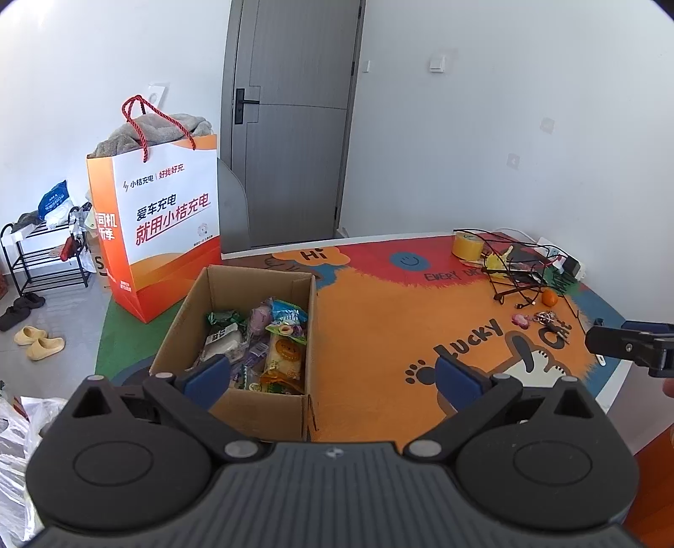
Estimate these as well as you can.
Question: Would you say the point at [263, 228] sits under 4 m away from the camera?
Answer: yes

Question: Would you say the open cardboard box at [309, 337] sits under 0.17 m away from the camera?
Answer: no

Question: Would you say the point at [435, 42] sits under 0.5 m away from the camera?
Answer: no

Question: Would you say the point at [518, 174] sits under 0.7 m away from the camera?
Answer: no

